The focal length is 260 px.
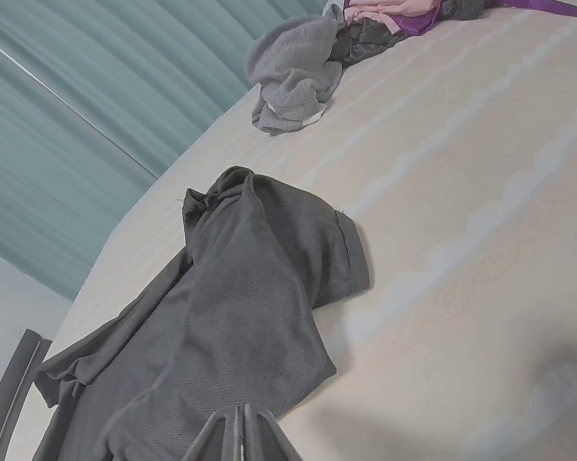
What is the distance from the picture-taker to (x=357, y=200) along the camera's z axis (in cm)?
18.6

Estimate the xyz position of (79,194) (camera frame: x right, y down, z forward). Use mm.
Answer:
(-1429, -310, 1467)

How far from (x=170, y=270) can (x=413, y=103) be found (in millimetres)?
301

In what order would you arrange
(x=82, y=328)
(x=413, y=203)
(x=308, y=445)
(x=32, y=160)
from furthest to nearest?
1. (x=32, y=160)
2. (x=82, y=328)
3. (x=413, y=203)
4. (x=308, y=445)

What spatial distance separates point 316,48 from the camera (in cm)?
37.1

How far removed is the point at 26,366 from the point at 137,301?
229.5 centimetres

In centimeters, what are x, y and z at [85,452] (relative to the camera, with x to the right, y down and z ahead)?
(-20.5, 22.8, 15.6)

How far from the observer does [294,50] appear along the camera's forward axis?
349 mm

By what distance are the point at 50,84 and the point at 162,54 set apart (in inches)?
28.16

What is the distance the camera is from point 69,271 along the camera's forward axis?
174.8 centimetres

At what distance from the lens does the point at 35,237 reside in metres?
1.503

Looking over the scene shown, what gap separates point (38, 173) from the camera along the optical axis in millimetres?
1296

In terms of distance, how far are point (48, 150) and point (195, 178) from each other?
61.20 inches

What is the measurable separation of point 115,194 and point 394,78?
1.808 meters

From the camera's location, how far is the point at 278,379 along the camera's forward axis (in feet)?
0.360

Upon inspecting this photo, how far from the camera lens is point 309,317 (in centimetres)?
11.7

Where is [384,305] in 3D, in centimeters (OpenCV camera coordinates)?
(4.8, 3.5, 12.2)

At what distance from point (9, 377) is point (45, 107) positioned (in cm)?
202.0

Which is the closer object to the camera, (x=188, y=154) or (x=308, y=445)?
(x=308, y=445)

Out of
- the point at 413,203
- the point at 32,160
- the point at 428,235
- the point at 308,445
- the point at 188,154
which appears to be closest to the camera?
the point at 308,445

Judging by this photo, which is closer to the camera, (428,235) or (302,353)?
(302,353)

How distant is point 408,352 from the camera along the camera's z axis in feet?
0.330

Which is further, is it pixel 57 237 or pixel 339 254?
pixel 57 237
